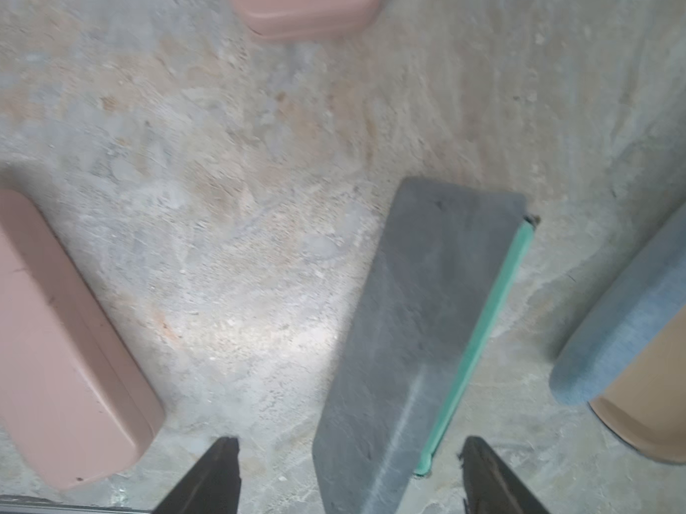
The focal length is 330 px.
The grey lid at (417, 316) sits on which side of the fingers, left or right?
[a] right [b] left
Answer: a
